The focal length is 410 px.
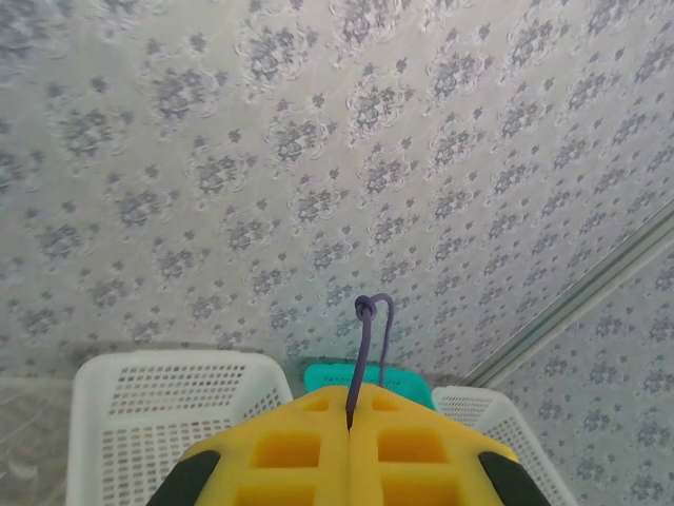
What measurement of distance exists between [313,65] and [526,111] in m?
0.261

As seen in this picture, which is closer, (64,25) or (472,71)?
(64,25)

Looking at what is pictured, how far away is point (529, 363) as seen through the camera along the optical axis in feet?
2.867

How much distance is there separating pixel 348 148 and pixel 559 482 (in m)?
0.746

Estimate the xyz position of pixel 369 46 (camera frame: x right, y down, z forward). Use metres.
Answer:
(0.025, -0.188, 0.375)

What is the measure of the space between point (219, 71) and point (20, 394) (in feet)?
1.526

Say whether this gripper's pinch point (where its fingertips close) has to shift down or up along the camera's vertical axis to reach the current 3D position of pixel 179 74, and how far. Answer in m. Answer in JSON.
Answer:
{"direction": "up", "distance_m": 0.186}

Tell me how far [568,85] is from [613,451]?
0.632 meters

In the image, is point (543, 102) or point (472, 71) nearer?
point (472, 71)

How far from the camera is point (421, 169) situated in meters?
0.491

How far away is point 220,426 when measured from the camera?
60.3cm

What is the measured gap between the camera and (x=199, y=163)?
405mm

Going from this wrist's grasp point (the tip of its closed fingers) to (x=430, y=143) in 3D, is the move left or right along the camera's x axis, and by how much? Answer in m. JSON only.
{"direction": "right", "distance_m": 0.099}

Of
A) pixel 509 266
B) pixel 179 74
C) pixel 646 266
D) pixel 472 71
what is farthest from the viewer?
pixel 646 266

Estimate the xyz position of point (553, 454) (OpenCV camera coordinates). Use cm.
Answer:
(41.2, 39.2, 79.7)

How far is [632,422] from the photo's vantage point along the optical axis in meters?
0.705

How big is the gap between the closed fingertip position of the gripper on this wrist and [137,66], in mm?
347

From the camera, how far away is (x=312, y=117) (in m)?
0.406

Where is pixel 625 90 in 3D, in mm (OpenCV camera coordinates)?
(346, -200, 500)

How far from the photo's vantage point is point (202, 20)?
0.324 m

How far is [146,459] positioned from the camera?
522 mm

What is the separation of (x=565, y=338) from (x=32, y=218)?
2.906 ft

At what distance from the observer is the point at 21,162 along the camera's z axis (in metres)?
0.356

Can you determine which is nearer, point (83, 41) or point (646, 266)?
point (83, 41)

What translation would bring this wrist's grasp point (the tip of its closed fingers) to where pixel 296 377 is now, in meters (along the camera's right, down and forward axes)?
(-0.082, 0.184, 0.636)

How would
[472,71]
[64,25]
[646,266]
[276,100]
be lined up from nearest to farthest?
[64,25] → [276,100] → [472,71] → [646,266]

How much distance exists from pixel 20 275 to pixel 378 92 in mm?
418
